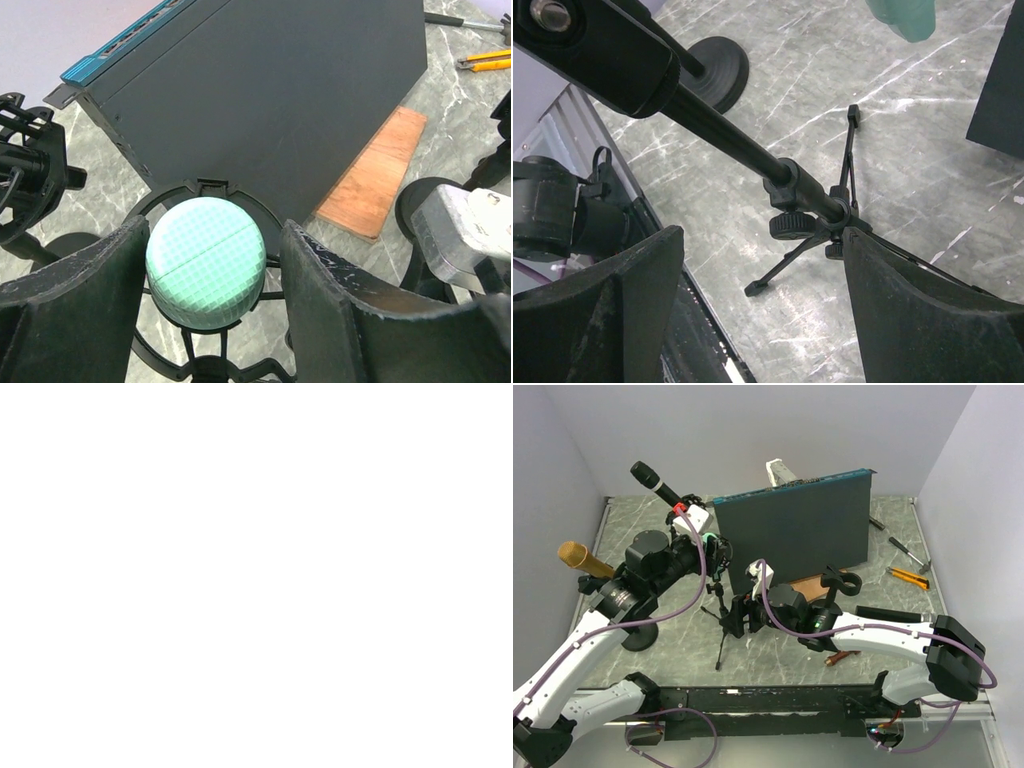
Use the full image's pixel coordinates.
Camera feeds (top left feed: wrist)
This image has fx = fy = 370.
end effector advance needed to reach the wooden board located at [373, 173] (cm) = 24.5
the wooden board located at [373, 173] left/right of gripper = right
sideways move to the mint-green microphone located at [205, 262] (cm; use signs: + is left) = 0.1
